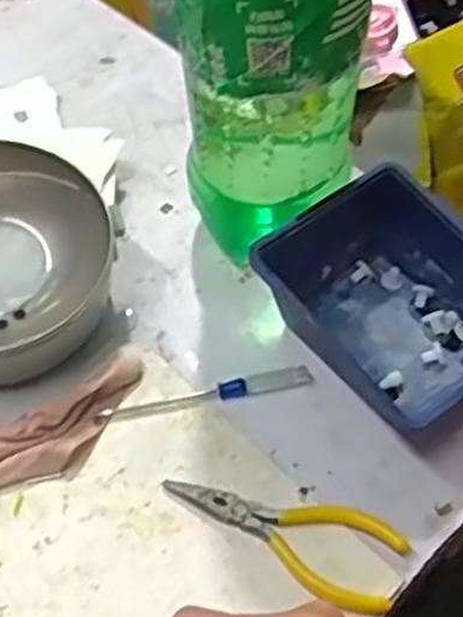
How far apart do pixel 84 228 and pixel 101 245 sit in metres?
0.014

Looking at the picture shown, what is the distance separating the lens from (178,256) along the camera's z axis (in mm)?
565

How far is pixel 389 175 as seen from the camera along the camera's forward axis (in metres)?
0.523

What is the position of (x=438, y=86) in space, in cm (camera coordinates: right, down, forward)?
(15.1, -16.2, 61.1)

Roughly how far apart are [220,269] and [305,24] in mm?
200

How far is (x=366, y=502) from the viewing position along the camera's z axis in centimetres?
46.3

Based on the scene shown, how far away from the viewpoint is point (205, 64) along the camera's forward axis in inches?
16.83

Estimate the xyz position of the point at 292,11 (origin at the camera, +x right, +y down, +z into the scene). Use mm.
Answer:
(29, -140, 391)

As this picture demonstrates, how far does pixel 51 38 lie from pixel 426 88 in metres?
0.309

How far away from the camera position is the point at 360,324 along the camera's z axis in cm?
53.0

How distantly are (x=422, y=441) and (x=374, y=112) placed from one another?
28.1 cm

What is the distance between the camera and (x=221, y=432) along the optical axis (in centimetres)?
48.8

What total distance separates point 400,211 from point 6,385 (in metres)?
0.262

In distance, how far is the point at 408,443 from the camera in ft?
1.572

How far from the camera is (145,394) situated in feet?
1.660

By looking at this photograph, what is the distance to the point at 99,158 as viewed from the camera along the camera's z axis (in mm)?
594

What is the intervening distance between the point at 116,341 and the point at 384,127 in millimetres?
275

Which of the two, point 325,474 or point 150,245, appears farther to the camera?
point 150,245

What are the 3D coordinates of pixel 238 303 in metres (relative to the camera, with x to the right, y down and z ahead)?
(0.004, -0.004, 0.542)
